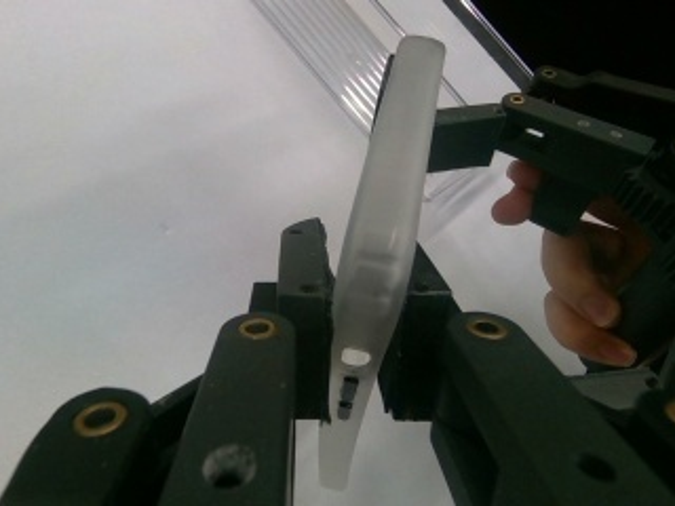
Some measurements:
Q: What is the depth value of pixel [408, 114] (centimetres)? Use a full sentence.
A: From the viewpoint of this photo, pixel [408, 114] is 9.2 centimetres away.
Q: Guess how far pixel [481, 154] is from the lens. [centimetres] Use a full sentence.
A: Pixel [481, 154] has a depth from the camera of 17.8 centimetres.
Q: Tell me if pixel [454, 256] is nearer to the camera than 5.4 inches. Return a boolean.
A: False
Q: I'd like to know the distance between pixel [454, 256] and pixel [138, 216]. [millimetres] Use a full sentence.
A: The estimated distance from pixel [138, 216] to pixel [454, 256] is 216 millimetres.
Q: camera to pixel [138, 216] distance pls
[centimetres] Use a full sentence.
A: The range from the camera to pixel [138, 216] is 23.0 centimetres.
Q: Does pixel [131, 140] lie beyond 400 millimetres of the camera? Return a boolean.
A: False
